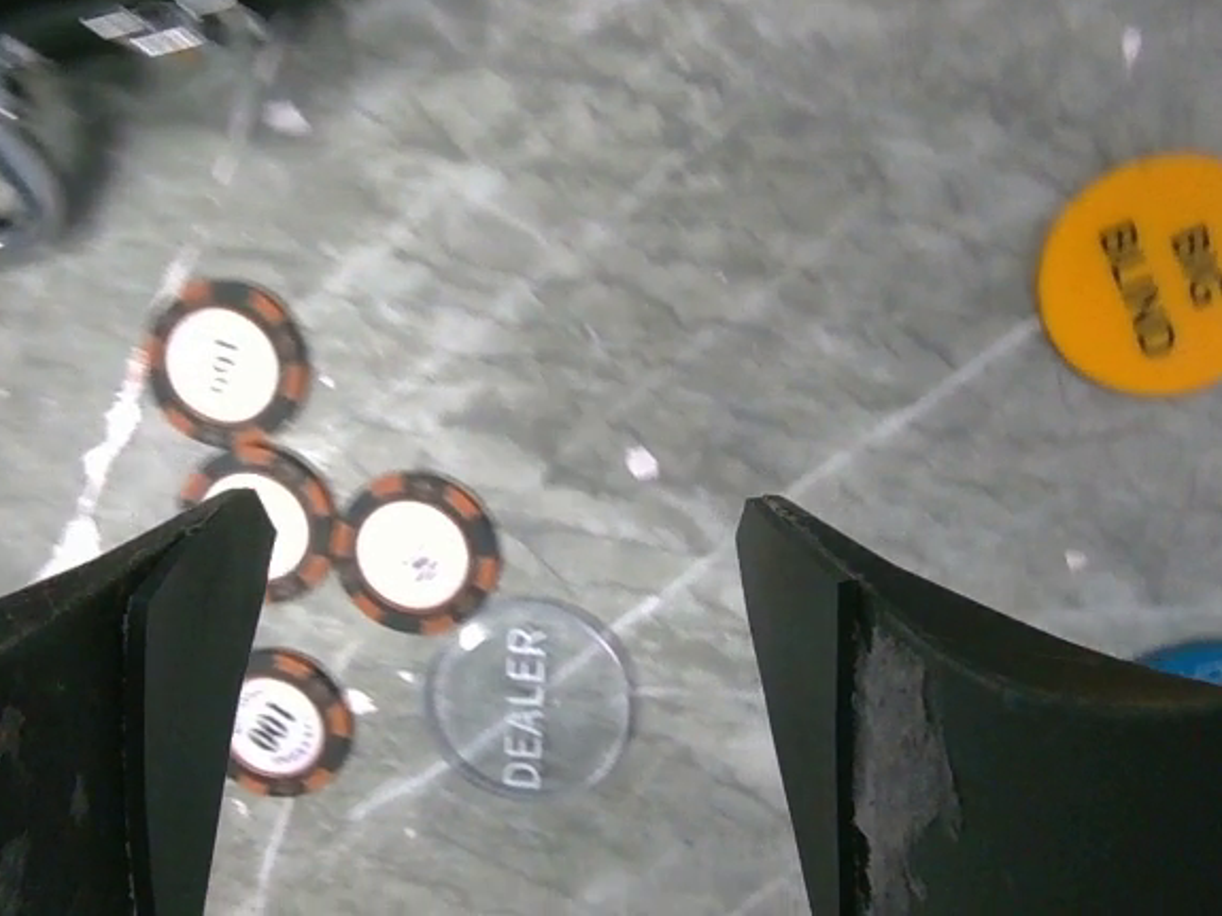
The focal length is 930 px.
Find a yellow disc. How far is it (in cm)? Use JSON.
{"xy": [1167, 258], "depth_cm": 18.7}
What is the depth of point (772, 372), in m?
0.20
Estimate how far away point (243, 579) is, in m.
0.14
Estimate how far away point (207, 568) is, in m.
0.12
